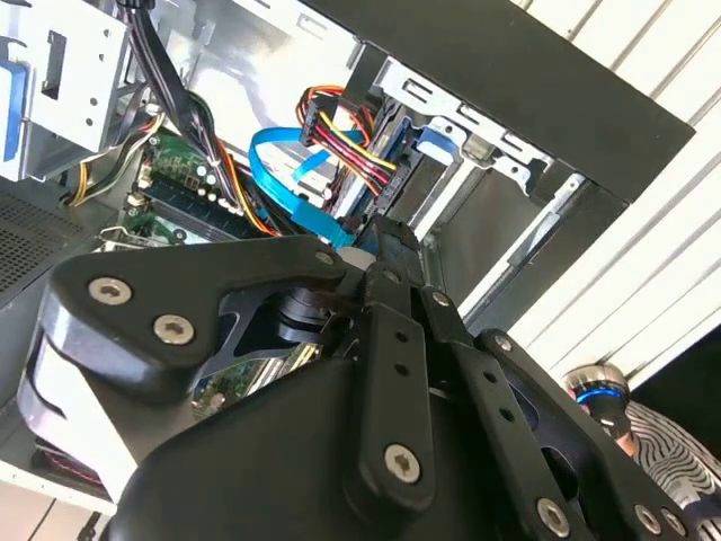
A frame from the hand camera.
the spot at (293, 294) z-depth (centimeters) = 11.2
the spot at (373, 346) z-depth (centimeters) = 8.8
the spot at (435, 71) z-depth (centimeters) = 16.8
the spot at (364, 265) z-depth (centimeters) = 14.2
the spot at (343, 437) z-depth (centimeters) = 7.4
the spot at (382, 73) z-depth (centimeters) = 17.5
